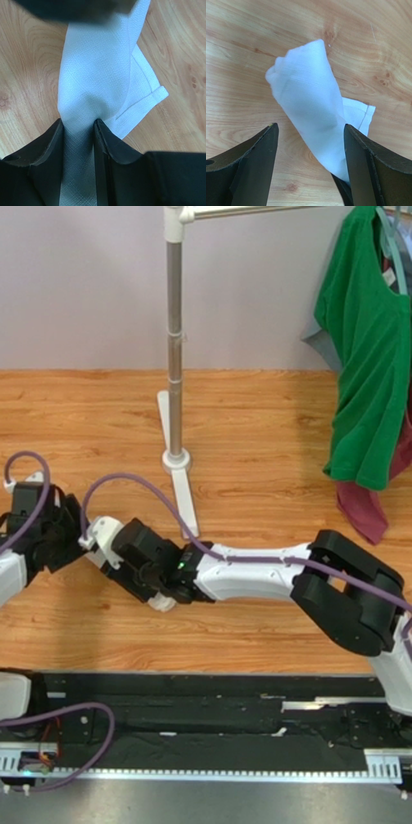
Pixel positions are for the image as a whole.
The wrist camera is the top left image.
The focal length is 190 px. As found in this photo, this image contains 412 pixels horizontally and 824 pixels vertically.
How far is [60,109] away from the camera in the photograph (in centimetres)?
13.0

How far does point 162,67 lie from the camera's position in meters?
0.168

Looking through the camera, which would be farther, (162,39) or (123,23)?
(162,39)

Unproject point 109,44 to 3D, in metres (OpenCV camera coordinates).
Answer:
(0.004, -0.040, 0.129)

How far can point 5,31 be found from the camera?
138mm

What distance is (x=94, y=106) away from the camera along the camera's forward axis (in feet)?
0.434

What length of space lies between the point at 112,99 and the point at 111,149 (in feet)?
0.183

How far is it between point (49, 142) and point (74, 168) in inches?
1.70

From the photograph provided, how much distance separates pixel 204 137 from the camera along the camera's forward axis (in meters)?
0.183

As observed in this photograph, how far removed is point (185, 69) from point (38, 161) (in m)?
0.152

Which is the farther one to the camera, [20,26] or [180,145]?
[180,145]

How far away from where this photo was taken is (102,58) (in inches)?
5.09

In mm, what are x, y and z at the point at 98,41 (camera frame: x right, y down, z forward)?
(-3, -42, 127)

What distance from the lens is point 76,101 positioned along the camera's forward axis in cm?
12.7

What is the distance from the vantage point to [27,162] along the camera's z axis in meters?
0.064

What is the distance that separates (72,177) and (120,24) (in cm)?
11.0

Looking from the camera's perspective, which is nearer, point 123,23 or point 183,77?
point 123,23
